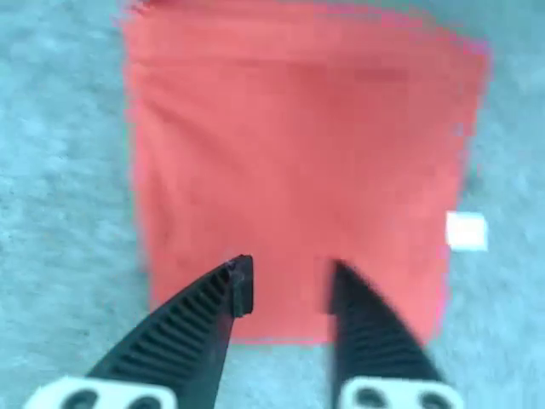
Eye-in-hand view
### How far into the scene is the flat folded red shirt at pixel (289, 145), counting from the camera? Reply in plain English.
I'd say 7.5 inches.

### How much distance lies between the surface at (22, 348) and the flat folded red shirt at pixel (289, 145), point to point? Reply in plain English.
Just about 7.4 inches.

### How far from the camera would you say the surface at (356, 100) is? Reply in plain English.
About 7.3 inches.

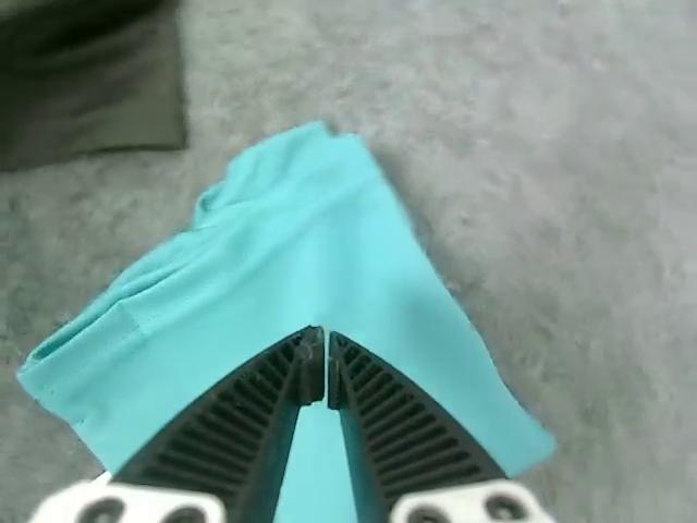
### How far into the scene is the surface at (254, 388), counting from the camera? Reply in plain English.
I'd say 4.2 inches.

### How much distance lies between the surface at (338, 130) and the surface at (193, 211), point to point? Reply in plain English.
Just about 2.7 inches.

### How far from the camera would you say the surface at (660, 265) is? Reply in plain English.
About 9.1 inches.

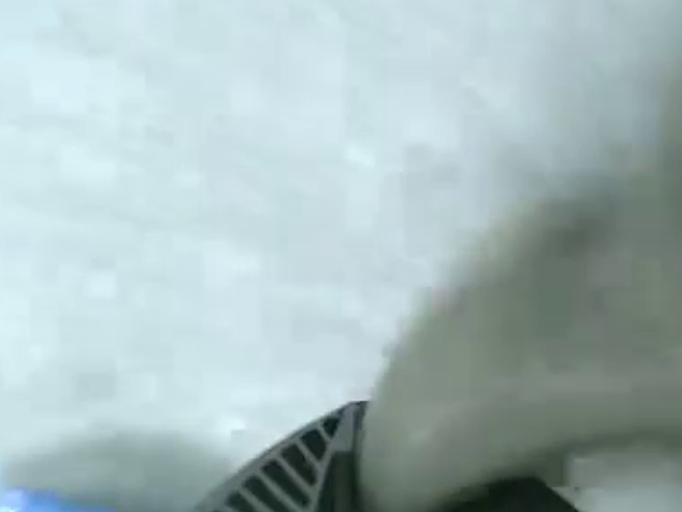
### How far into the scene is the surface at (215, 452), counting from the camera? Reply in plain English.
I'd say 10.7 inches.

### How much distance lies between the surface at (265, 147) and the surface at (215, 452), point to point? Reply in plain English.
Just about 4.2 inches.

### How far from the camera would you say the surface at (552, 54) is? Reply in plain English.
About 10.4 inches.

